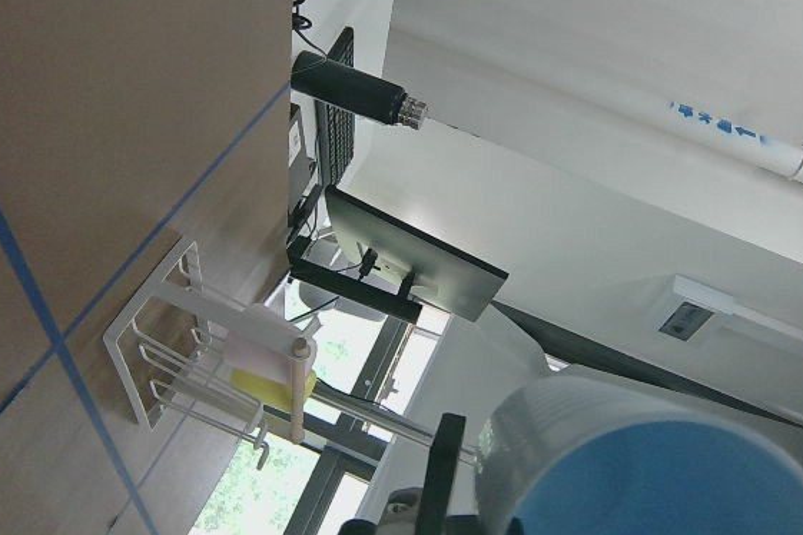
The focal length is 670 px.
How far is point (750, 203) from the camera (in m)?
2.458
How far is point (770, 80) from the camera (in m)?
2.650
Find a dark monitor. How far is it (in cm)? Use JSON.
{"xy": [453, 279], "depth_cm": 113.9}
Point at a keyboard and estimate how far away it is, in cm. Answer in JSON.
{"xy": [335, 122], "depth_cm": 136.2}
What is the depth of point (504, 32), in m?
2.686
